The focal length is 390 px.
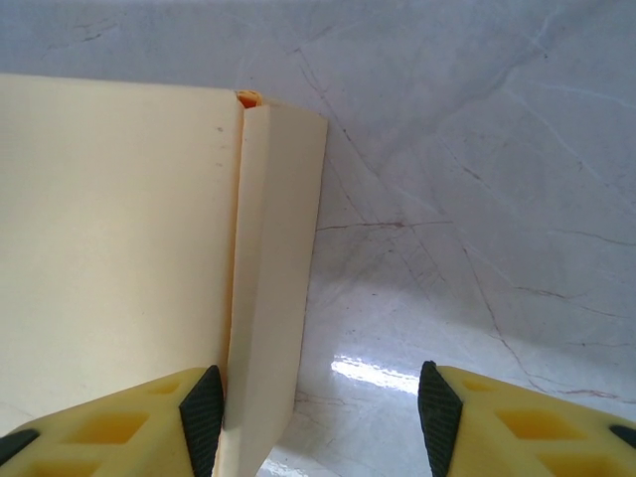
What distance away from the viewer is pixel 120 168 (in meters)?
0.094

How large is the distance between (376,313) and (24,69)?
0.538ft

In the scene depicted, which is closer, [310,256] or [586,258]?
[586,258]

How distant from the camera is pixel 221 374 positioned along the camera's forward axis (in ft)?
0.306

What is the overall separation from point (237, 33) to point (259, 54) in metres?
0.010

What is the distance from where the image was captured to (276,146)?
0.084 metres

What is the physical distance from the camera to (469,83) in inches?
3.86

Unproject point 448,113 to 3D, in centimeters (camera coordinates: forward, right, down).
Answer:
(10.1, 3.5, -3.3)

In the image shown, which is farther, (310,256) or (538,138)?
(310,256)

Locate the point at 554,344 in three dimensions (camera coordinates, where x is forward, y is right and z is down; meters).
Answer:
(0.102, 0.064, 0.028)

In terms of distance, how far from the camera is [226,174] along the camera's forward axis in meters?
0.083

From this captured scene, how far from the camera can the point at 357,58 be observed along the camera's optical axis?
107 mm

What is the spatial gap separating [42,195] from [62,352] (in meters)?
0.049

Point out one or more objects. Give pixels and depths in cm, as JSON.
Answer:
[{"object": "box", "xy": [109, 248], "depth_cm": 10.1}]

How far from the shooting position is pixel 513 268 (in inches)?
4.04

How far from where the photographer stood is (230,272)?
8.7cm

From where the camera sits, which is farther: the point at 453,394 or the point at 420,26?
the point at 420,26
